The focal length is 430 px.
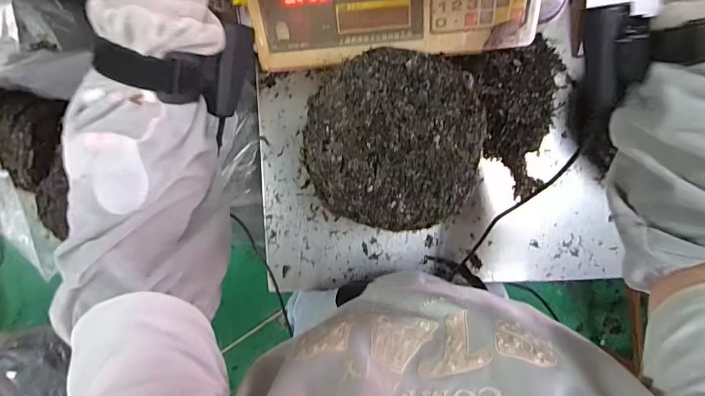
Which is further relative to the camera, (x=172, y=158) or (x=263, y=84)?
(x=263, y=84)

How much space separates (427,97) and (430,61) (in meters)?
0.039

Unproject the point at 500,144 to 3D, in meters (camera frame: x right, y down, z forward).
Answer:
(0.232, -0.084, 0.675)

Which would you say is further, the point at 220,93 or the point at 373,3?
the point at 373,3

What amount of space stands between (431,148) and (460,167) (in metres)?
0.038

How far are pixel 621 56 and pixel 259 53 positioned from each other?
14.55 inches

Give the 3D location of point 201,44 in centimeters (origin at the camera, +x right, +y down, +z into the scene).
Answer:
(-9.3, -9.4, 26.5)

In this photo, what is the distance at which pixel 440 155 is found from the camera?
472 mm

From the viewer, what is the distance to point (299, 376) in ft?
0.886

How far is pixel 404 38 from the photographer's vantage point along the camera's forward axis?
19.76 inches

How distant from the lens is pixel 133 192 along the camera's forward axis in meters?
0.266

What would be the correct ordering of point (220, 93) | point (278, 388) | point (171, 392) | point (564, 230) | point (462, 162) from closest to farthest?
1. point (171, 392)
2. point (278, 388)
3. point (220, 93)
4. point (462, 162)
5. point (564, 230)

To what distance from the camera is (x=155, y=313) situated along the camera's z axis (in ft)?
0.829

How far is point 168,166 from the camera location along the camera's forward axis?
0.280 meters

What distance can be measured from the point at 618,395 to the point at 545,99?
1.672 feet

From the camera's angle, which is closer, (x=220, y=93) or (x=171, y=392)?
(x=171, y=392)

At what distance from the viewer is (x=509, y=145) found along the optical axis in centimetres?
67.0

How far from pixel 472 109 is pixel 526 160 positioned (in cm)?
25.8

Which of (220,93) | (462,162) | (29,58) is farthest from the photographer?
(29,58)

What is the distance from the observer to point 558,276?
0.690m

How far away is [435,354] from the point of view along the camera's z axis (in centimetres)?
31.2

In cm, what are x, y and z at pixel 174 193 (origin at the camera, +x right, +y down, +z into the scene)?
(-11.9, -0.3, 28.9)

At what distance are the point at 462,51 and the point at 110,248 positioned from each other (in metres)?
0.423
